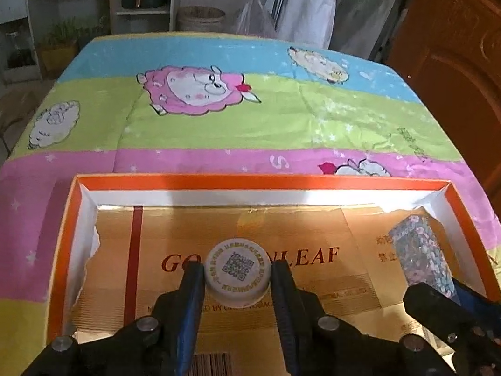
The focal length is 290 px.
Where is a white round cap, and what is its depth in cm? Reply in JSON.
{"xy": [238, 267], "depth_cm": 11.8}
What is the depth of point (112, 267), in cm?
15.6
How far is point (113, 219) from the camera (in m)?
0.18
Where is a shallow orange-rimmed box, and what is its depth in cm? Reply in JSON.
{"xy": [93, 191], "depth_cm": 16.8}
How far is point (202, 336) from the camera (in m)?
0.14
